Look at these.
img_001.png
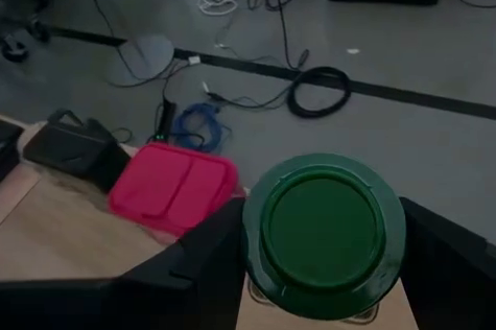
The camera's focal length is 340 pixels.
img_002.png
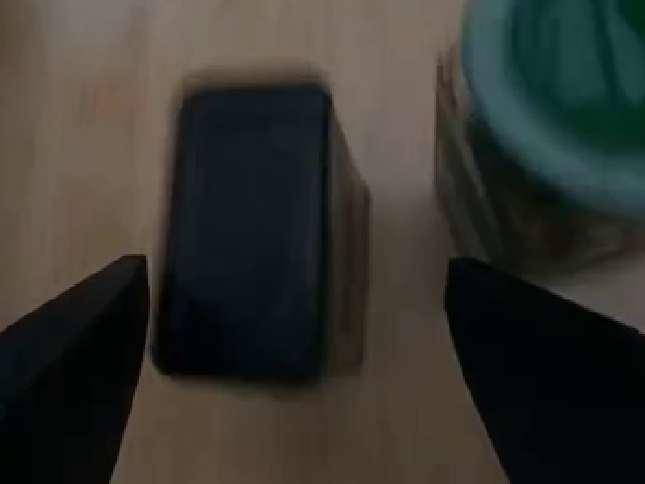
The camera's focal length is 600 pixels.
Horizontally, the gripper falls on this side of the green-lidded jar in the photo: left
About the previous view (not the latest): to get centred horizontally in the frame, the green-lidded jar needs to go left.
